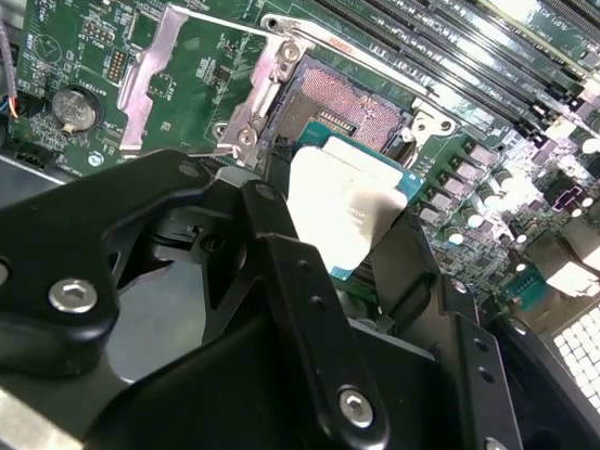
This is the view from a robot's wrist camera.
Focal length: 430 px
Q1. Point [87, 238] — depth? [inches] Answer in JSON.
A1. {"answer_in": 2.9}

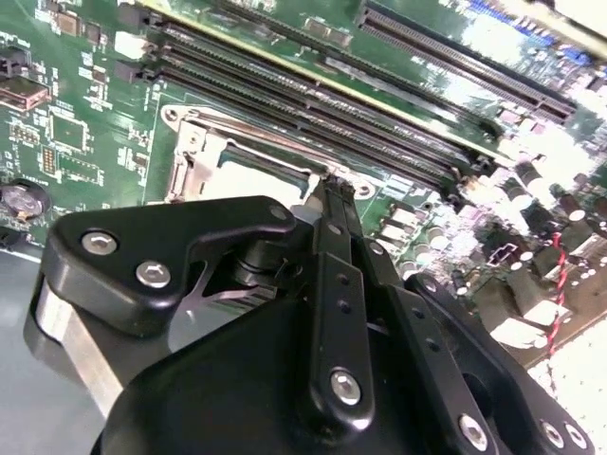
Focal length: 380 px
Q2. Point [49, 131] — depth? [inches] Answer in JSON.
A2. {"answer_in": 6.9}

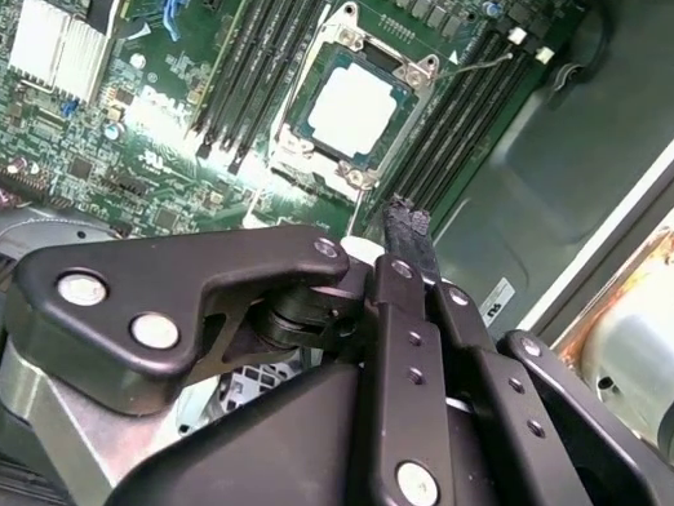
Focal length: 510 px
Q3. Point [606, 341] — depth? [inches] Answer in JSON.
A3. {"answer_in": 15.5}

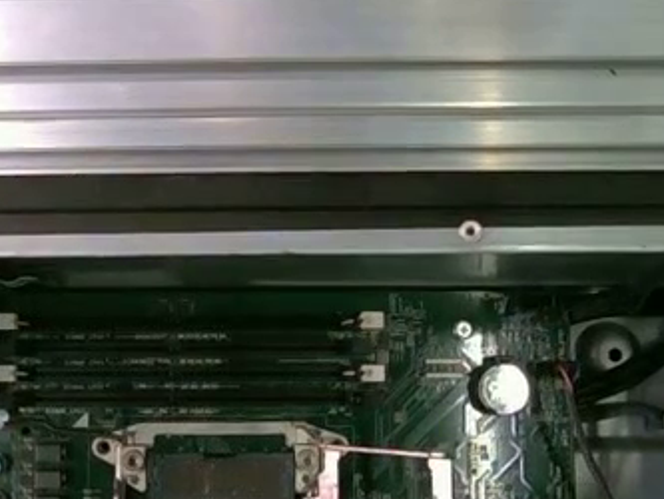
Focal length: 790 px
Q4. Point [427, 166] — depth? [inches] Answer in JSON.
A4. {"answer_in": 14.2}

